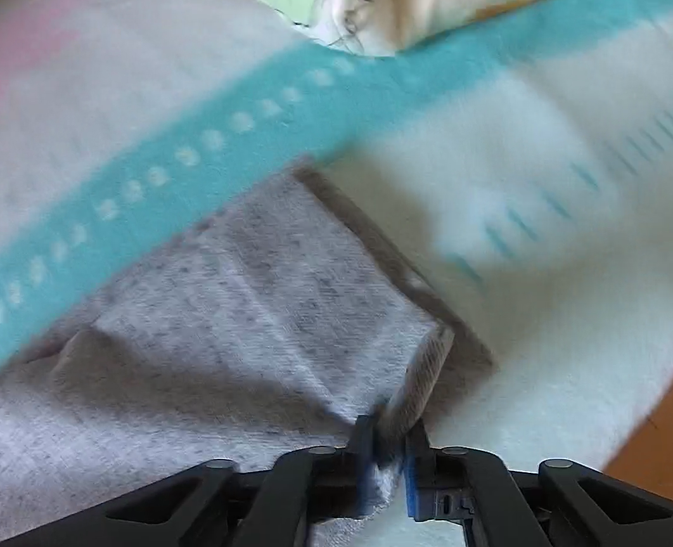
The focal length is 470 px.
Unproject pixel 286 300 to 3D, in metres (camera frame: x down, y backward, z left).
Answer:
(0.009, -0.156, 0.017)

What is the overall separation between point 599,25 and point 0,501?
0.445m

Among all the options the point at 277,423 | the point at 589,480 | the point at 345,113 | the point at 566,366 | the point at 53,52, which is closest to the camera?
the point at 589,480

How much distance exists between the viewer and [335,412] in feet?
0.455

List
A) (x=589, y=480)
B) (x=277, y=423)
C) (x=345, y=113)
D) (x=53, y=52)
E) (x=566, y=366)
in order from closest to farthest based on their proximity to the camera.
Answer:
1. (x=589, y=480)
2. (x=277, y=423)
3. (x=566, y=366)
4. (x=345, y=113)
5. (x=53, y=52)

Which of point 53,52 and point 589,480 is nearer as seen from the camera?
point 589,480

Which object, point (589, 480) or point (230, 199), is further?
point (230, 199)

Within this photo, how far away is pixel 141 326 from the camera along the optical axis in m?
0.158

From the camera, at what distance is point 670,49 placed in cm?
27.3

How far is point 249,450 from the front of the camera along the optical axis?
0.135m

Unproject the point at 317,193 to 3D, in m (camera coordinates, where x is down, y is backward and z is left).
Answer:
(-0.034, -0.199, 0.008)

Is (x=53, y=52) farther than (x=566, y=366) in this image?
Yes

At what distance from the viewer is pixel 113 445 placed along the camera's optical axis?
13.7 cm

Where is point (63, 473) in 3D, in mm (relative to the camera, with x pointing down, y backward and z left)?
(66, -136, 98)

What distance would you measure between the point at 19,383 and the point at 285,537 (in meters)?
0.145

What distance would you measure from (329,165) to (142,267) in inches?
3.62

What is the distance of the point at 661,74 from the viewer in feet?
0.841

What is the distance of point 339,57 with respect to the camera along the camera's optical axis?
243 mm

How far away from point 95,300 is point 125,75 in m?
0.160

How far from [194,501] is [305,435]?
0.066m

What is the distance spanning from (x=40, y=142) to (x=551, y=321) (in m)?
0.296

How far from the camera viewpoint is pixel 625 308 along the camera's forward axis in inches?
7.07

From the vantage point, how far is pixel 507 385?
0.166m
